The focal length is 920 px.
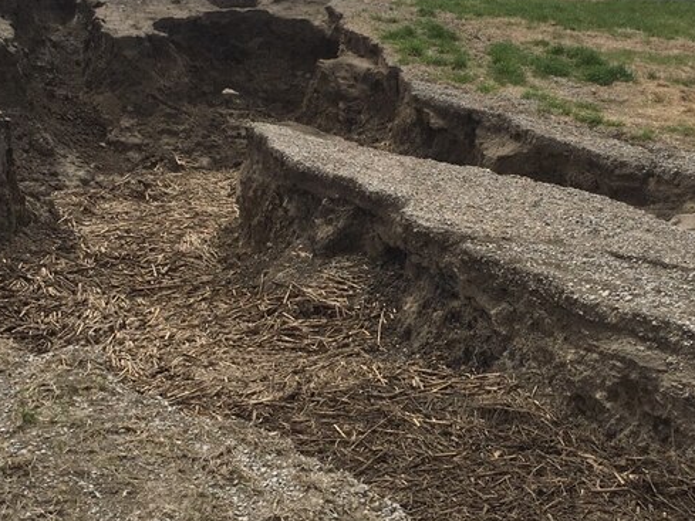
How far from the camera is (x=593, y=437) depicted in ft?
19.2

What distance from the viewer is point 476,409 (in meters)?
6.21

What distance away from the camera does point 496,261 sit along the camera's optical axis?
6889 mm

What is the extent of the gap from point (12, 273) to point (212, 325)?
93.1 inches

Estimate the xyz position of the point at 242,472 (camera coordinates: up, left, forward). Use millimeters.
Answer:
(-1145, 568, 4929)

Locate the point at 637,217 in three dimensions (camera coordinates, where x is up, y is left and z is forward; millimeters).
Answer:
(377, -2572, 8128)

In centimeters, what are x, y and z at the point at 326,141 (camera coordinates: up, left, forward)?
(137, 24, 1054)

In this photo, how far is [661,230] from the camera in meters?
7.80

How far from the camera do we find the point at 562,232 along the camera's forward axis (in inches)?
296

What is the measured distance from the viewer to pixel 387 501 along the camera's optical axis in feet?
16.0

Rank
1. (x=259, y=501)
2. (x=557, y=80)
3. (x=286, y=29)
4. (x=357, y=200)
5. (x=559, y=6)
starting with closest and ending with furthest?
(x=259, y=501) < (x=357, y=200) < (x=557, y=80) < (x=286, y=29) < (x=559, y=6)

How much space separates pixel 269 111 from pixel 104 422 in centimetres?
1152

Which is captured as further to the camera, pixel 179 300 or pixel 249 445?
pixel 179 300

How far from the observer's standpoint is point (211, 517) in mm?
4523

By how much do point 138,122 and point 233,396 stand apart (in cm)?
919

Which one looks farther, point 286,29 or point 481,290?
point 286,29

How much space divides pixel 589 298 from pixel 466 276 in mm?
1105

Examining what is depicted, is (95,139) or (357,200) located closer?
(357,200)

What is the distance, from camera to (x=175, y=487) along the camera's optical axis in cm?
472

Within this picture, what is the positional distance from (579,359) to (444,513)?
1528 millimetres

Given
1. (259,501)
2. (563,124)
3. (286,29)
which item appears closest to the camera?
(259,501)

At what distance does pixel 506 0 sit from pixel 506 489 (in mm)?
16629

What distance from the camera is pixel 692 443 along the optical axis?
217 inches
